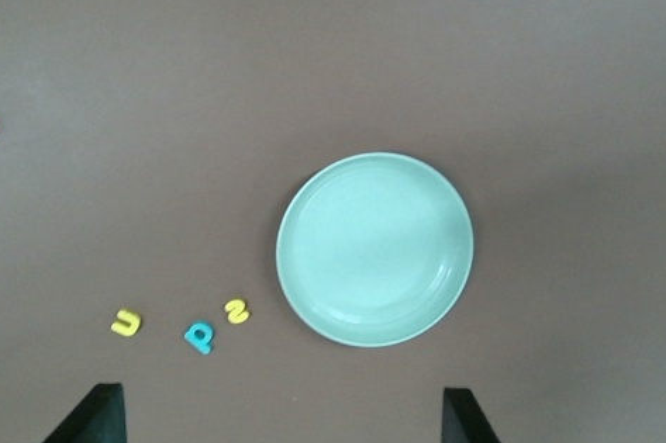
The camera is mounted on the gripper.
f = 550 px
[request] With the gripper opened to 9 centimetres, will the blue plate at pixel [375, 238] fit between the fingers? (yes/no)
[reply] No.
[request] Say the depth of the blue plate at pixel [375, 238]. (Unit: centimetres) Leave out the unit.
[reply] 56.2
